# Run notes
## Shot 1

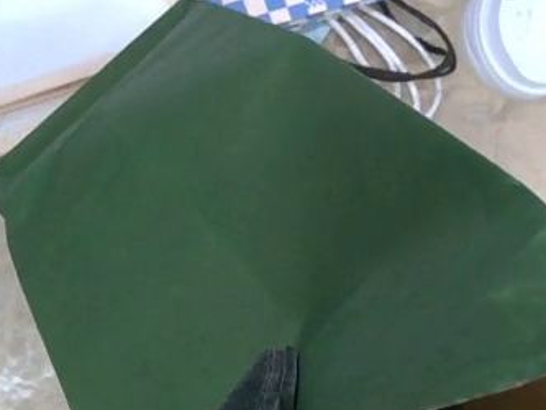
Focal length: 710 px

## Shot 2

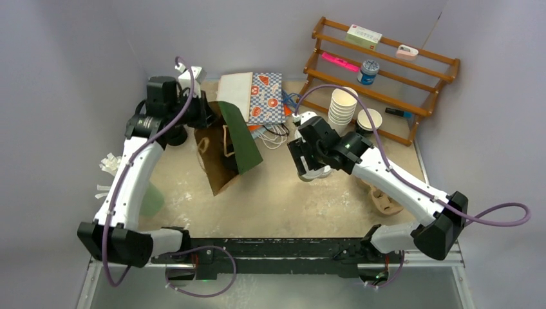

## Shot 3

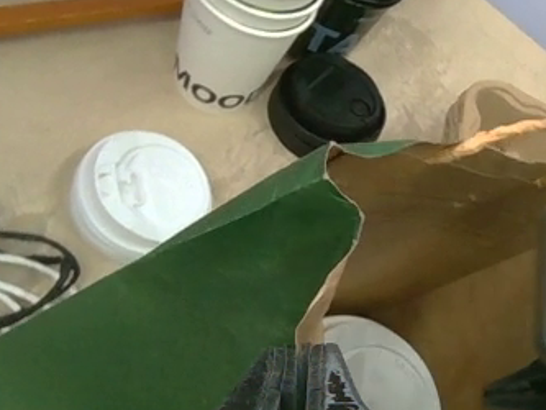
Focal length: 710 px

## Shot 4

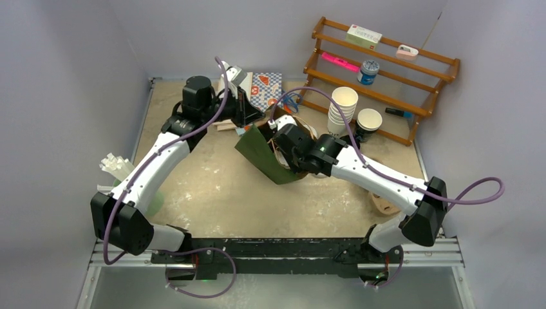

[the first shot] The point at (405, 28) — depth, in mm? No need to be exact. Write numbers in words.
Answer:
four hundred seventy-eight millimetres
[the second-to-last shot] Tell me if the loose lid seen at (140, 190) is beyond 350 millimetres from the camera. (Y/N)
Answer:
Y
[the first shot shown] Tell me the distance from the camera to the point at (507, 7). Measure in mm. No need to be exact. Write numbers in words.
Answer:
four hundred sixty-one millimetres
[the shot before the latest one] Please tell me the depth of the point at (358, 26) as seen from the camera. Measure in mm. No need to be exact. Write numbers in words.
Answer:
five hundred thirty-eight millimetres
